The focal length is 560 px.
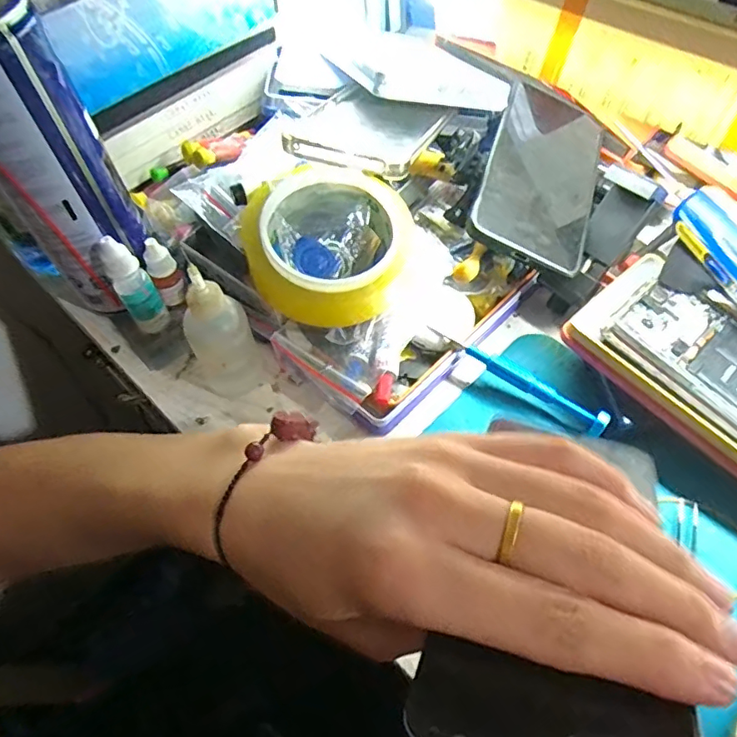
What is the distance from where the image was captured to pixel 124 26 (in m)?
0.358

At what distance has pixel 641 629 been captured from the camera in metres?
0.148

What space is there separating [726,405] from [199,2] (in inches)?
16.89

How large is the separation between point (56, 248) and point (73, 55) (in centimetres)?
11.3

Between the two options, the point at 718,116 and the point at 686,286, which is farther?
the point at 686,286

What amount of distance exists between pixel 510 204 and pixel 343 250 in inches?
4.31

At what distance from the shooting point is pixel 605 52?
0.884 ft

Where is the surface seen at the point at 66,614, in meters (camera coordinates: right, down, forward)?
(-0.490, 0.399, 0.915)

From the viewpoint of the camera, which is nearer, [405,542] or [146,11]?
[405,542]

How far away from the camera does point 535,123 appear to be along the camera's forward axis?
444mm

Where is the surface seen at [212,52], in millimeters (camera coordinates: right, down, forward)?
(-119, -242, 428)

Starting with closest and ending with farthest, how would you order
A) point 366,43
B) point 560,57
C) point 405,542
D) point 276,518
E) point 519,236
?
point 405,542 → point 276,518 → point 560,57 → point 519,236 → point 366,43

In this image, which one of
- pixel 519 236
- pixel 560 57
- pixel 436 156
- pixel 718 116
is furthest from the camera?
pixel 436 156

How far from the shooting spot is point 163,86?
1.396 ft

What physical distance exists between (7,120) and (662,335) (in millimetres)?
370

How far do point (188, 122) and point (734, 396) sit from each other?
1.473 ft

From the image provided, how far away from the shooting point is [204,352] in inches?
12.65

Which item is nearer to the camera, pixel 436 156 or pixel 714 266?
pixel 714 266

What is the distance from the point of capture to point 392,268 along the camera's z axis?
1.089 ft

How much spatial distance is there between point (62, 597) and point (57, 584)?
2.3 centimetres

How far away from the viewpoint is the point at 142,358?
1.281ft

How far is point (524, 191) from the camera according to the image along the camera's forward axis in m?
0.363

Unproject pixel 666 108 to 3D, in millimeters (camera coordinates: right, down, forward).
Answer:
(142, -124, 264)
